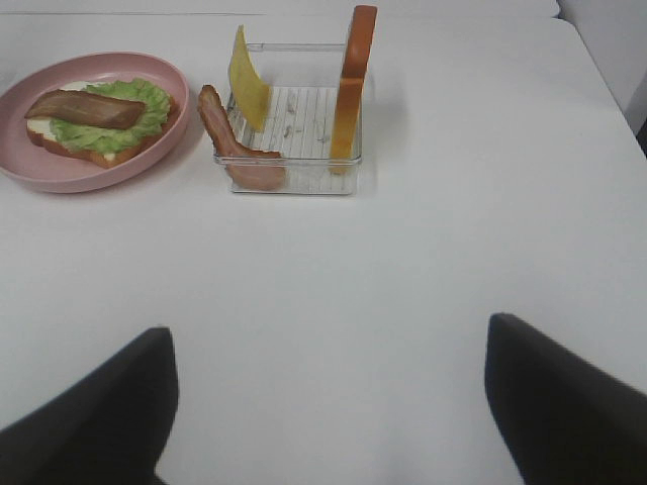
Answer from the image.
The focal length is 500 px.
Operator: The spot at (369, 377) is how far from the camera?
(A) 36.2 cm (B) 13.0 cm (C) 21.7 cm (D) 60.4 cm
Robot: A
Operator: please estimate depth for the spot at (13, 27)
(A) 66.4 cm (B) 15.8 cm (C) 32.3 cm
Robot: A
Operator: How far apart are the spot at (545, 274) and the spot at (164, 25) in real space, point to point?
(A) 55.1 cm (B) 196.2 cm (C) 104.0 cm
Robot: A
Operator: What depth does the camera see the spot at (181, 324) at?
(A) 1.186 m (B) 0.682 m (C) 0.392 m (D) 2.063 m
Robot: C
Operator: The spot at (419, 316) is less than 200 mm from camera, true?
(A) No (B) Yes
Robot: A
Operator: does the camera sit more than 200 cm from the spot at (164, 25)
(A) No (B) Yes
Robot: A
